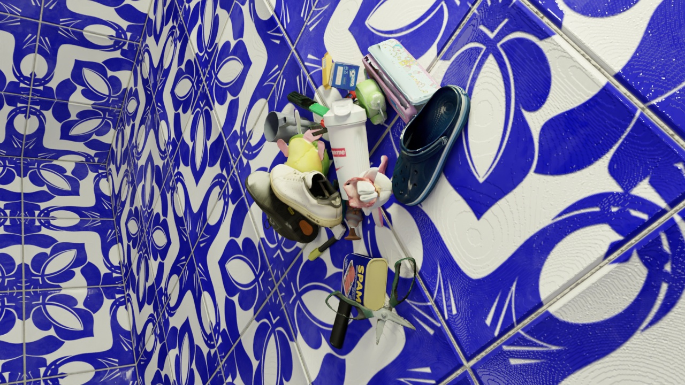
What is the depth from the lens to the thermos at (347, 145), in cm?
109.0
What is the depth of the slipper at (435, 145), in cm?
95.1
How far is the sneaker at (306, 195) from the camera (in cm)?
116.9
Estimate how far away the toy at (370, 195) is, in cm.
101.2
